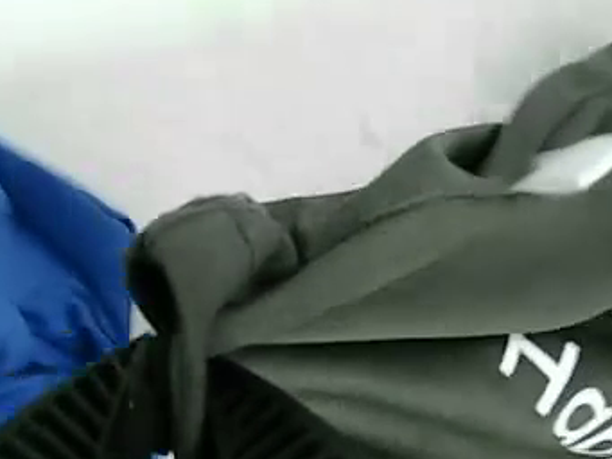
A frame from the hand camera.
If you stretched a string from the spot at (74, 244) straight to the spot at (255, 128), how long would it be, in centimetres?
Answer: 6.7 cm.
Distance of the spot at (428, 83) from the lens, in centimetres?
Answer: 25.5 cm.
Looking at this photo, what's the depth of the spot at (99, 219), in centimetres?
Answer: 24.2 cm.
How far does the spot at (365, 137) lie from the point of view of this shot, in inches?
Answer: 10.1 in.
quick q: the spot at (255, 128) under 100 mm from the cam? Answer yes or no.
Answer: No.
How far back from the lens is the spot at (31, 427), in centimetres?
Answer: 10.1 cm.
